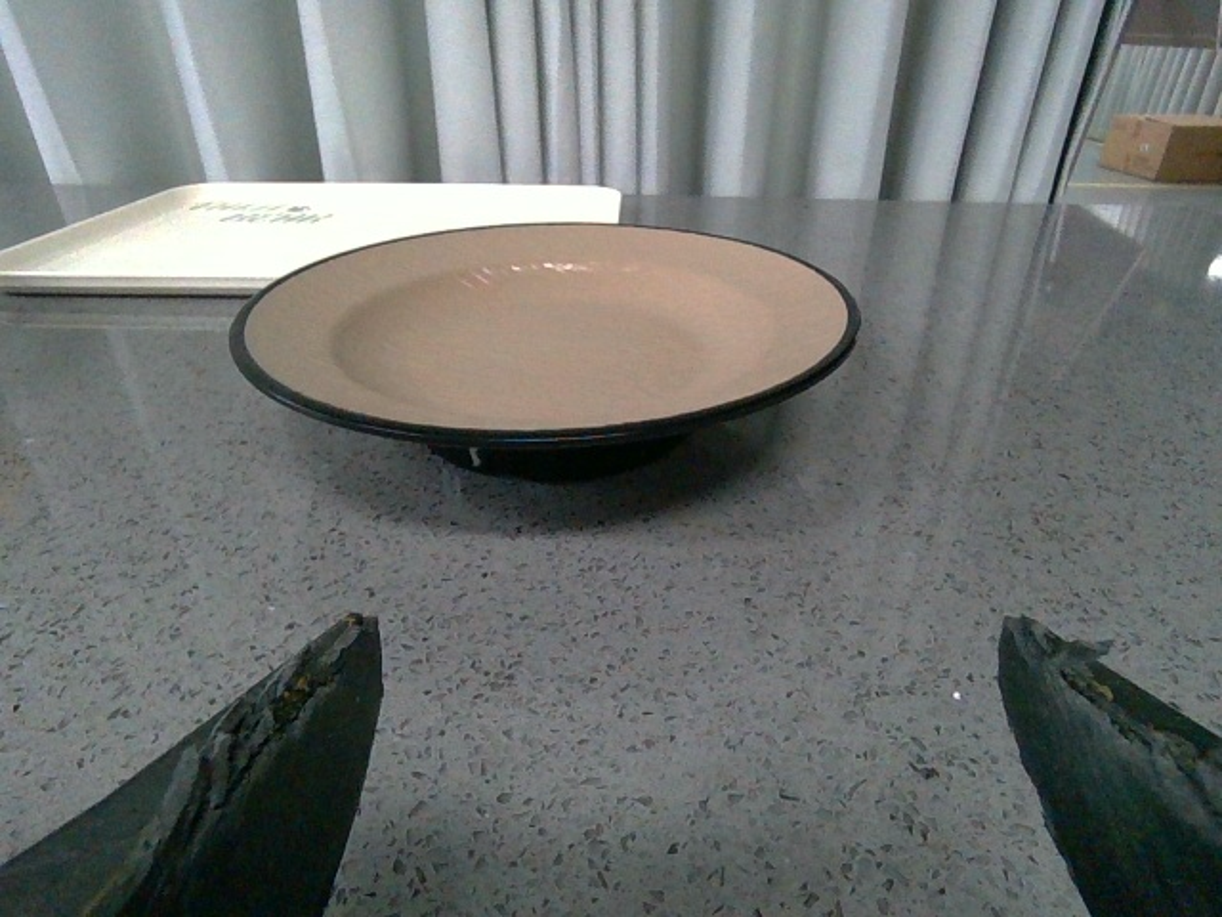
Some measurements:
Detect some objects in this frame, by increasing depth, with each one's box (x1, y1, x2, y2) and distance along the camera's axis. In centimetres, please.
- beige plate: [231, 224, 859, 447]; 33.3 cm
- white curtain: [0, 0, 1106, 201]; 65.4 cm

